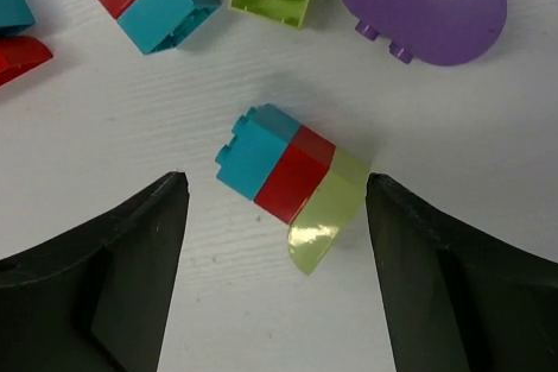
The span of the pale yellow-green lego at x=338, y=197 from edge to edge is 1.9 centimeters.
The overall length of the pale yellow-green lego at x=338, y=197 works out to 5.3 centimeters.
Looking through the camera, the pale yellow-green lego at x=338, y=197 is about 19.0 centimeters away.
